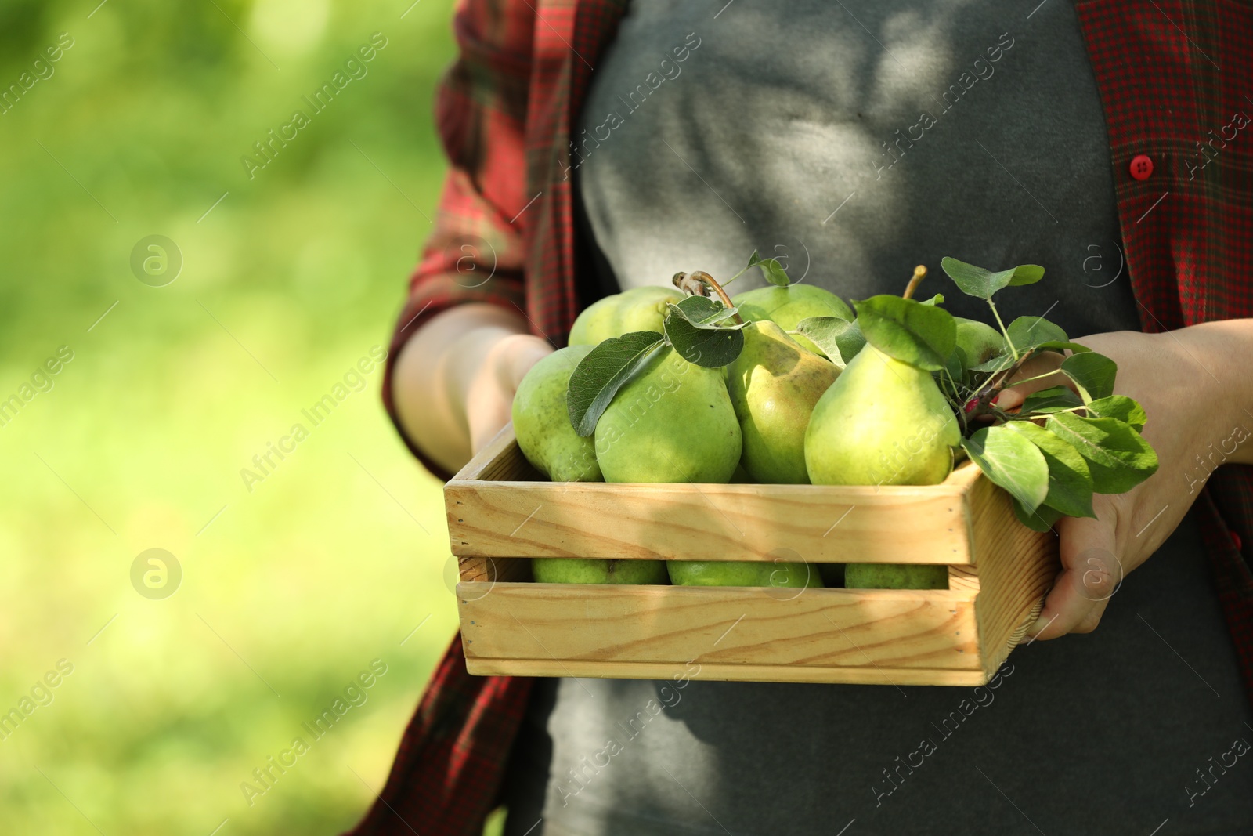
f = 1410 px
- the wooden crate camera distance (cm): 66
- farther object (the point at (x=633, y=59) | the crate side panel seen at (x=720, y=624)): point at (x=633, y=59)
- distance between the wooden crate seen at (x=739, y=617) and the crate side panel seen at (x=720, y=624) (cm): 1
